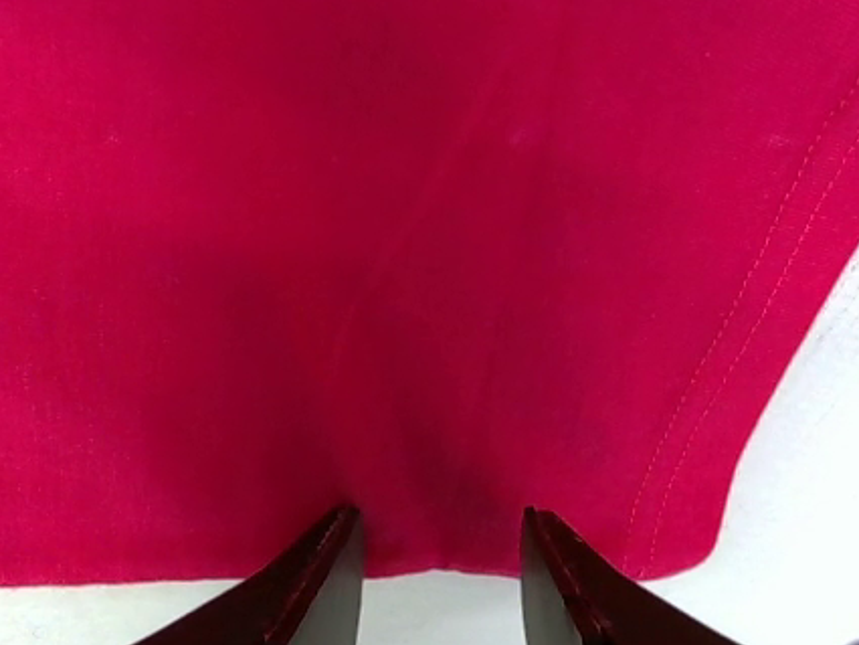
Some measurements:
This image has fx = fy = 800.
Does the crimson cloth at [205, 237] lie left or right of the jaws?
A) left B) right
A)
What's the along-axis gap between the gripper tips and the crimson cloth at [205, 237]?
0.010 meters
